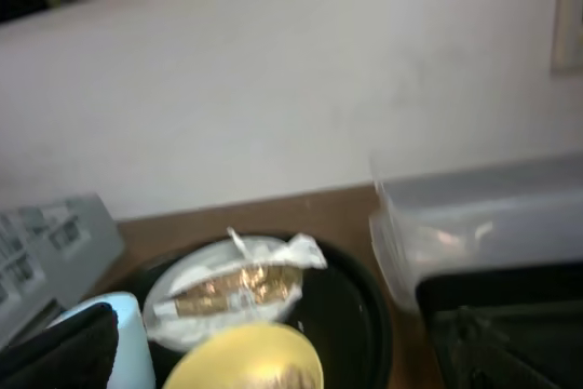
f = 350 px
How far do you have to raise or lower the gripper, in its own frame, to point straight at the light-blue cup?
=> Down by 16.3 cm.
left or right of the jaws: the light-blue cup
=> Left.
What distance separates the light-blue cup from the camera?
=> 26.8 cm.
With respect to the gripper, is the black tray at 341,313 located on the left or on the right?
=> Right.
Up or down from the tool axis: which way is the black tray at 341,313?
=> Down.
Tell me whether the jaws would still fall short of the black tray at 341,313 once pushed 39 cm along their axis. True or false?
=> False.
